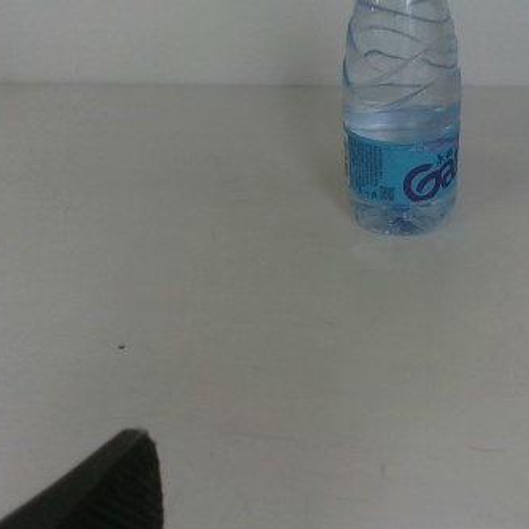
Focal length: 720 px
Question: vertical offset, wrist-cam image, gripper line to the bottle
Round it. Reply in plain English.
Answer: Jog 4 centimetres up.

Question: left/right distance from the fingertips to the bottle
Round it. Reply in plain English.
Answer: Estimate: 3 centimetres to the right.

Question: The bottle: how far in front of the fingers, along the direction the hand points? Round it. Reply in plain English.
Answer: 29 centimetres from the fingertips.

